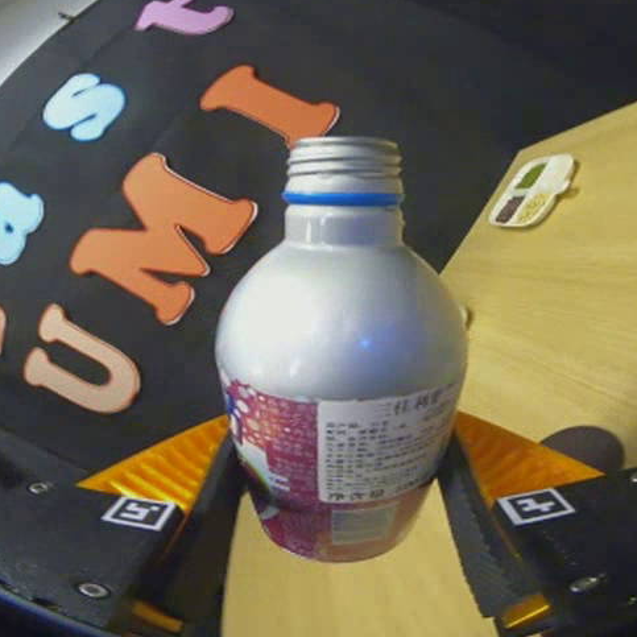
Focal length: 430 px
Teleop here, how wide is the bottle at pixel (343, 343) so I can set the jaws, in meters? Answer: 0.058
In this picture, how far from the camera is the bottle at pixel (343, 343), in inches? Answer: 3.4
